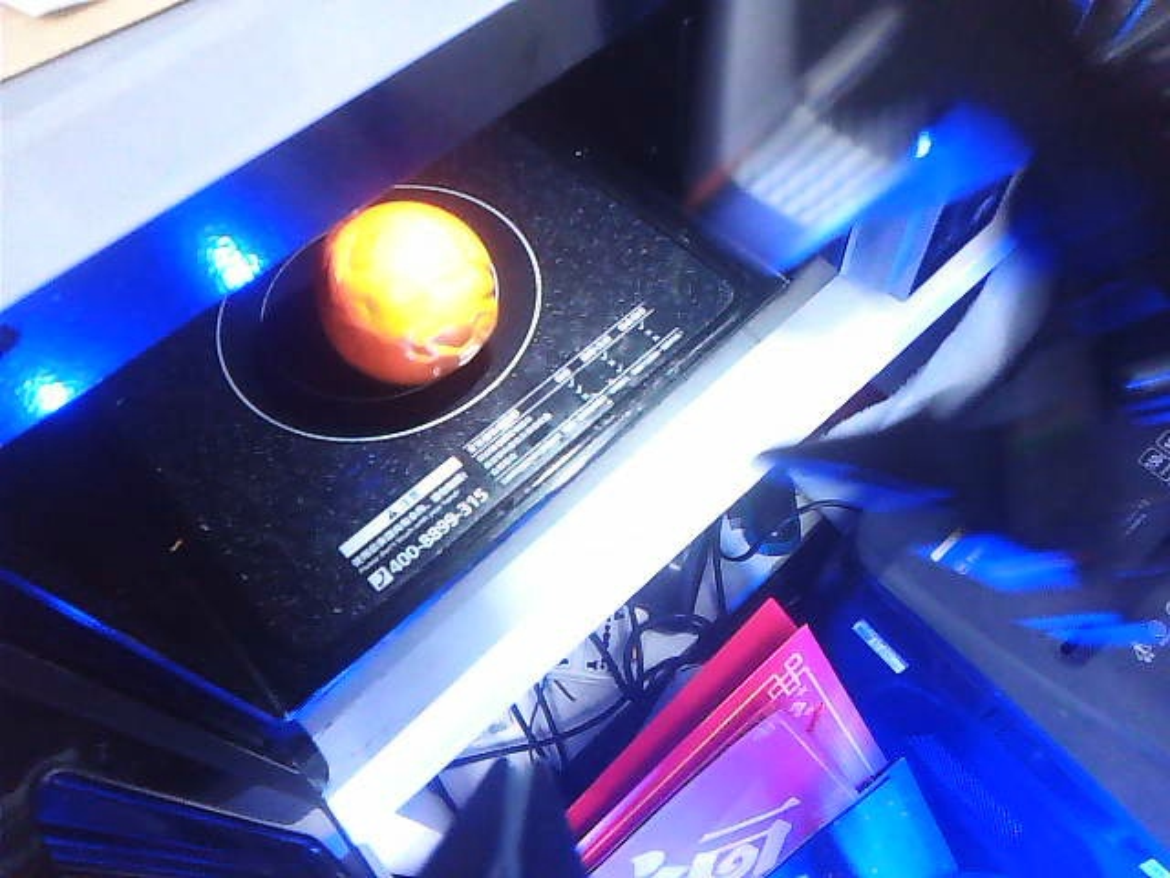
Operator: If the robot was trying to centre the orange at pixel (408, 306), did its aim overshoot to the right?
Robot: yes
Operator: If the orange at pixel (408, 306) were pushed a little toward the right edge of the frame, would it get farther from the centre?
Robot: no
